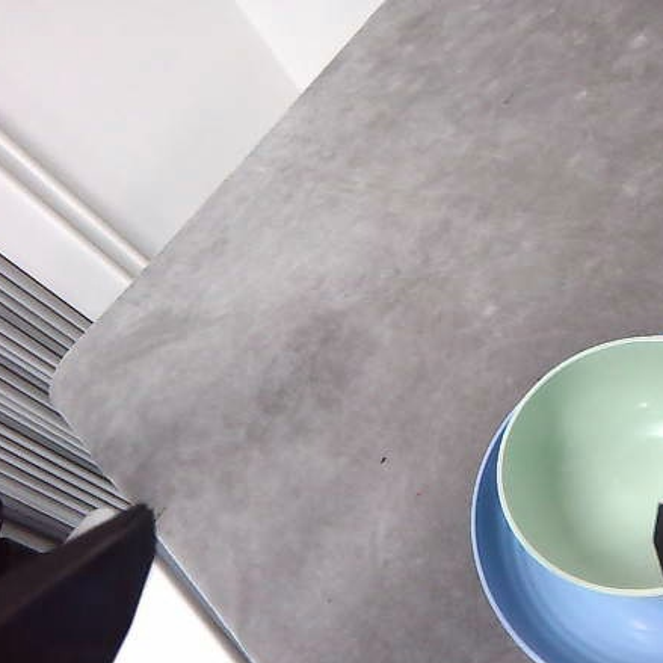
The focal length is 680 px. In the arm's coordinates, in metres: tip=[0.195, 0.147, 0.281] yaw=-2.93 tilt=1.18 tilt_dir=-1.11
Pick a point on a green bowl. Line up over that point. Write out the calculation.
Green bowl: pixel (645, 422)
Where the gripper would land: below the picture
Gap right in the picture ~ 0.020 m
Gap up in the picture ~ 0.166 m
Picture right, in the arm's axes = (cos(yaw), sin(yaw)) = (cos(-2.93), sin(-2.93)) = (-0.978, -0.210)
Picture up, in the arm's axes = (-sin(yaw), cos(yaw)) = (0.210, -0.978)
Move = gap right * picture right + gap up * picture up = 0.020 * (-0.978, -0.210) + 0.166 * (0.210, -0.978) = (0.015, -0.167) m
New position = tip + move = (0.195, 0.147) + (0.015, -0.167) = (0.210, -0.020) m
Distance to move = sqrt(0.015**2 + (-0.167)**2) = 0.168 m
Lined up before the move (within 0.02 m)? 0.168 >= 0.02, so no
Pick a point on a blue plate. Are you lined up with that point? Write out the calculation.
Blue plate: pixel (619, 650)
Where the gripper would land: below the picture
Gap right in the picture ~ -0.022 m
Gap up in the picture ~ 0.058 m
Picture right, in the arm's axes = (cos(yaw), sin(yaw)) = (cos(-2.93), sin(-2.93)) = (-0.978, -0.210)
Picture up, in the arm's axes = (-sin(yaw), cos(yaw)) = (0.210, -0.978)
Move = gap right * picture right + gap up * picture up = -0.022 * (-0.978, -0.210) + 0.058 * (0.210, -0.978) = (0.034, -0.052) m
New position = tip + move = (0.195, 0.147) + (0.034, -0.052) = (0.229, 0.095) m
Distance to move = sqrt(0.034**2 + (-0.052)**2) = 0.062 m
Lined up (within 0.02 m)? 0.062 >= 0.02, so no
